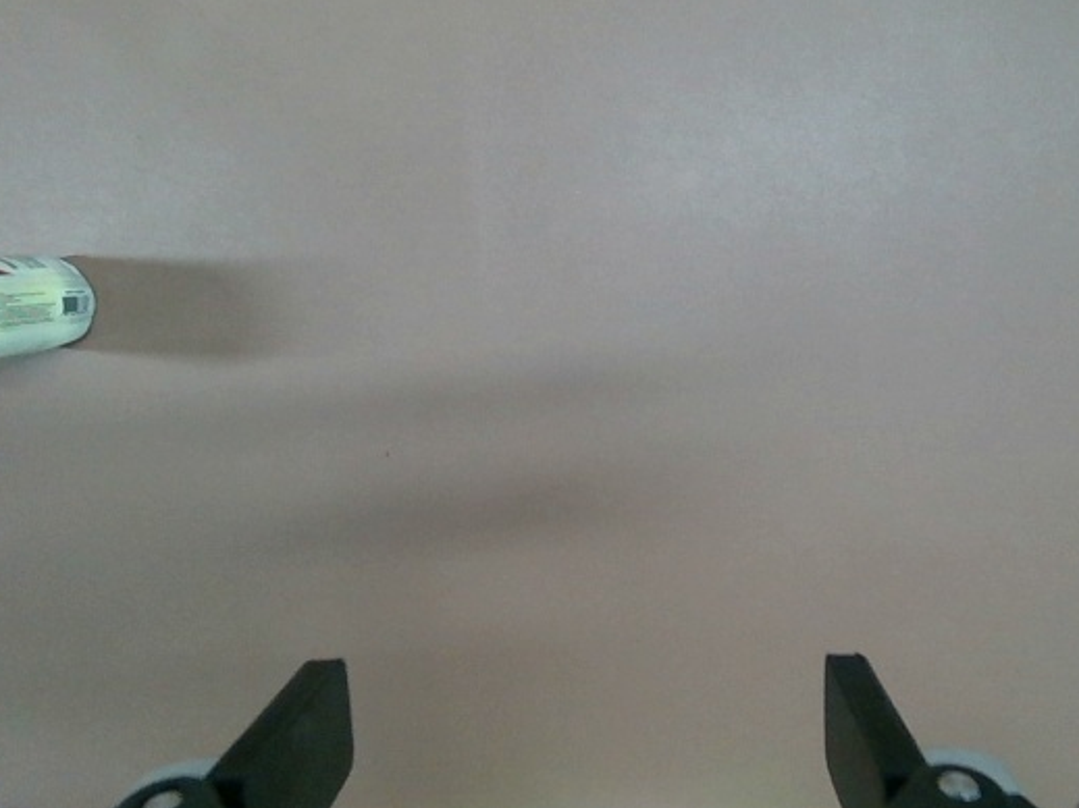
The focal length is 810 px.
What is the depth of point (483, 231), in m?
0.626
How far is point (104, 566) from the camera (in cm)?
68.2
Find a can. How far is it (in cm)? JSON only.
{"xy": [34, 302], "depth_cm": 57.4}
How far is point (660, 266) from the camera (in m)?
0.626
